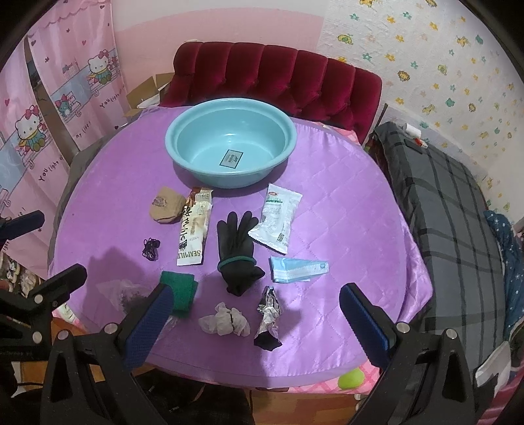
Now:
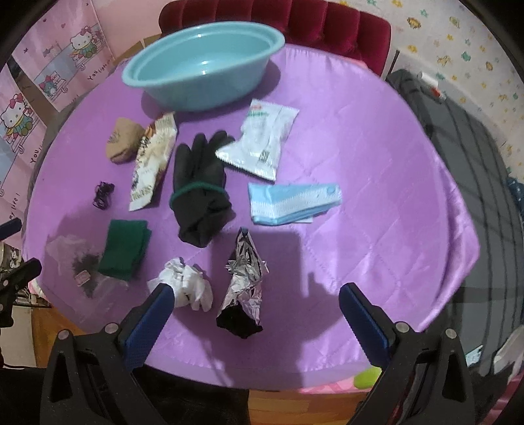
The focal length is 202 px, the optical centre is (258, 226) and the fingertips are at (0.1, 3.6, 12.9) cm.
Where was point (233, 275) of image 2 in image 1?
[264, 314]
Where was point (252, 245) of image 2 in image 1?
[274, 296]
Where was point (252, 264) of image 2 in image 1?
[274, 307]
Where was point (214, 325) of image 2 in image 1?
[251, 344]
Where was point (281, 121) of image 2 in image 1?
[291, 207]
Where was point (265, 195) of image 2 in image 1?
[281, 265]
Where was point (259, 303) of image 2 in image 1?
[277, 330]
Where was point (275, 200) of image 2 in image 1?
[287, 268]
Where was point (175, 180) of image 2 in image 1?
[220, 250]
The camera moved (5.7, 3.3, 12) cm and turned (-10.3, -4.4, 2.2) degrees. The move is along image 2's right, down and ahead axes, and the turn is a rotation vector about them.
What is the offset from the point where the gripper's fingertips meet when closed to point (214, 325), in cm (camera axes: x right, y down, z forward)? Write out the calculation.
In image 1: (251, 344)
Lens distortion: too large to triangulate
Depth ≈ 18.6 cm
Right of the camera ≈ -4.5 cm
Down from the camera ≈ 10.2 cm
From the fingertips = (right, down, depth) - fingertips = (-4.5, 10.2, 18.6) - (0.1, 3.6, 12.9) = (-4.6, 6.6, 5.7) cm
Between the fingers? no
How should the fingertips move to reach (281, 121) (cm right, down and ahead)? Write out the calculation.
In image 1: (291, 207)
Lens distortion: too large to triangulate
Depth ≈ 23.5 cm
Right of the camera ≈ 3.1 cm
Down from the camera ≈ -13.7 cm
From the fingertips = (right, down, depth) - fingertips = (3.1, -13.7, 23.5) - (0.1, 3.6, 12.9) = (3.0, -17.3, 10.6) cm
Between the fingers? no
